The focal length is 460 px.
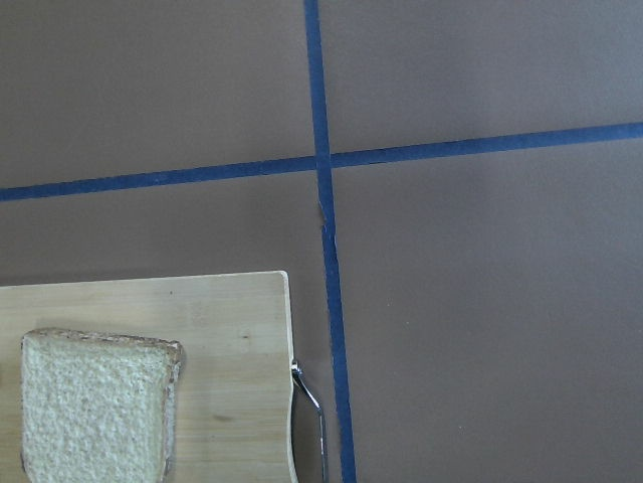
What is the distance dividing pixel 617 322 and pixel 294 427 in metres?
0.233

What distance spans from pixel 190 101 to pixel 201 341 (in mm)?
175

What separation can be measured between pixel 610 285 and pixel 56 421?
0.397 metres

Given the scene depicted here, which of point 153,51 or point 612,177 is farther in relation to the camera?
point 153,51

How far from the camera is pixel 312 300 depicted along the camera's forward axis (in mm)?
333

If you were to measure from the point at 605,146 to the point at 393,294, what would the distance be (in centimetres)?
17.6

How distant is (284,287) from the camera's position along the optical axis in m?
0.322

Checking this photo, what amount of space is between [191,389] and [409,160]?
8.76 inches

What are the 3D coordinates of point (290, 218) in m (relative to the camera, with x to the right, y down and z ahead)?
(-0.023, -0.015, 0.335)

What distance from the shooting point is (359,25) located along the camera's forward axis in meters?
0.331

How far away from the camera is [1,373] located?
0.341m

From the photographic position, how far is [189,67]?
1.124ft

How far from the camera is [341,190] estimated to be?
1.089 feet

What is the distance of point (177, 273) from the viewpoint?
34.3cm

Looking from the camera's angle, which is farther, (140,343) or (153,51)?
(153,51)

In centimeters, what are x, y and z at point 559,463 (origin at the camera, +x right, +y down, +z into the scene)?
(16.2, 15.3, 31.7)

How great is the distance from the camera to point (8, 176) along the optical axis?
13.98 inches

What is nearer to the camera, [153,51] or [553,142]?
[553,142]

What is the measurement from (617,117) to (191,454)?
37.5cm

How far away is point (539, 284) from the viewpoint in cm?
31.9

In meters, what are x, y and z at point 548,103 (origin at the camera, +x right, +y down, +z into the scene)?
(0.155, -0.094, 0.319)
